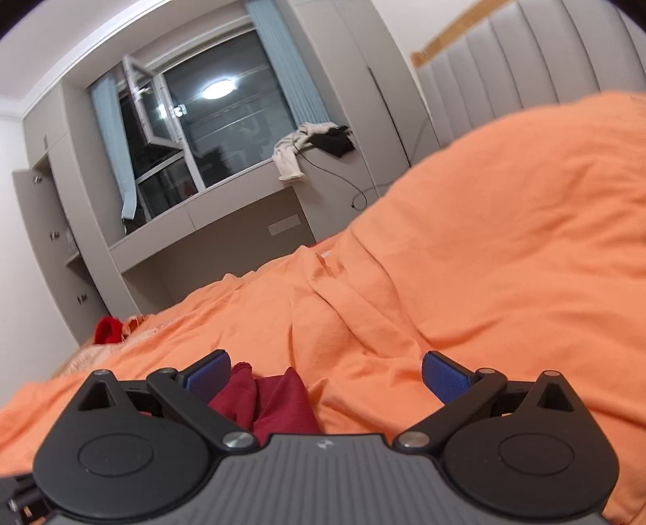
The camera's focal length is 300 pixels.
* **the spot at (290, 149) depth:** 165.9 cm
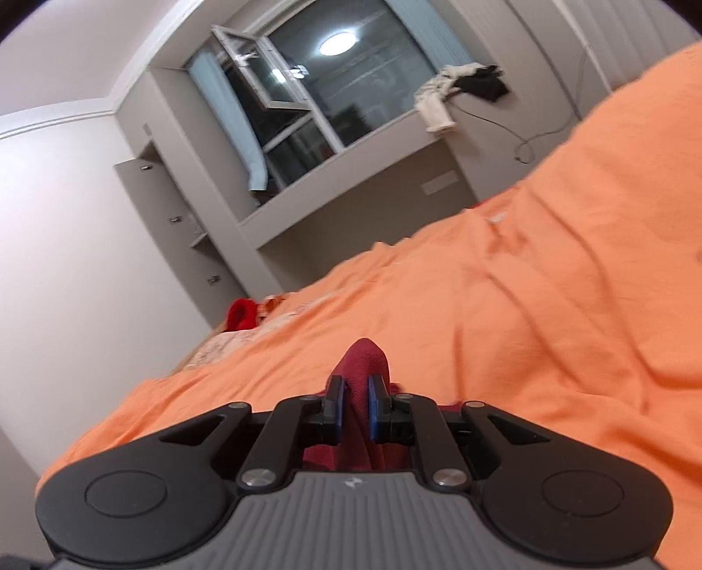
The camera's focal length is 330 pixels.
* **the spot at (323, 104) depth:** 224.3 cm
